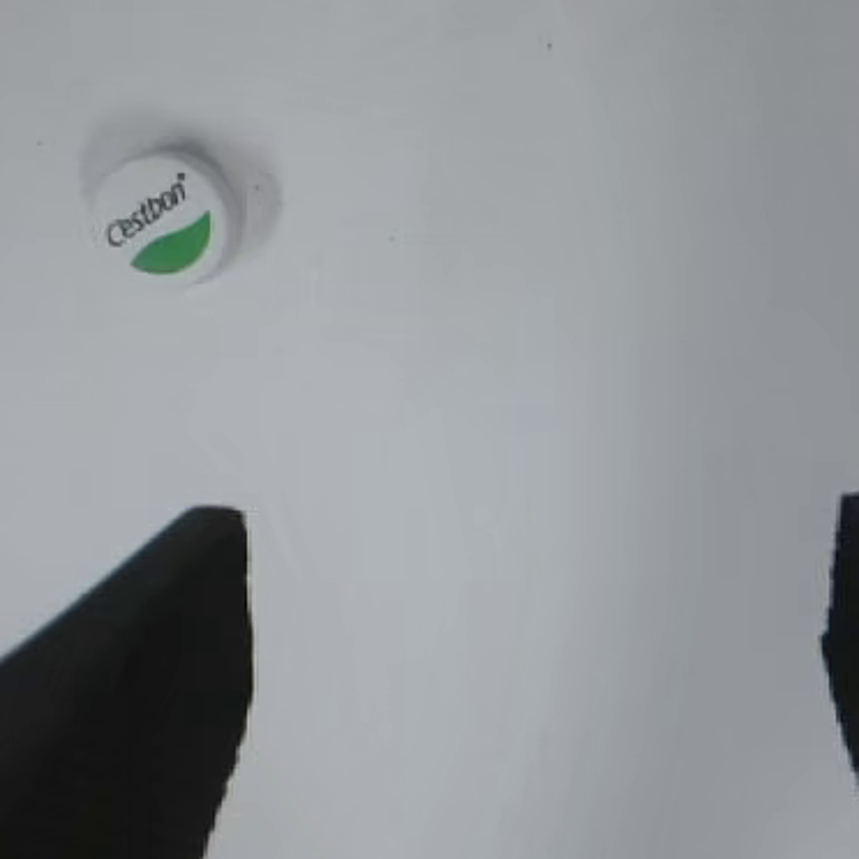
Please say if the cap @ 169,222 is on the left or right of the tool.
left
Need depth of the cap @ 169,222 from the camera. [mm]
242mm
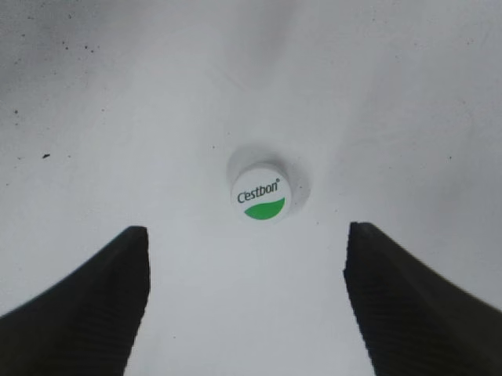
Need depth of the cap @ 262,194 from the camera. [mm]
178mm
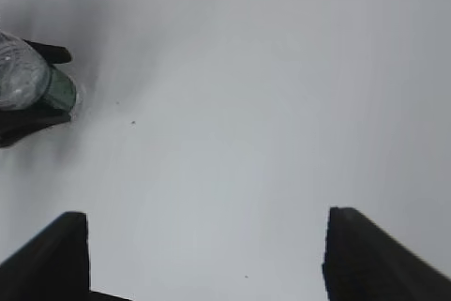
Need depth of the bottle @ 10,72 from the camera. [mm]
359mm
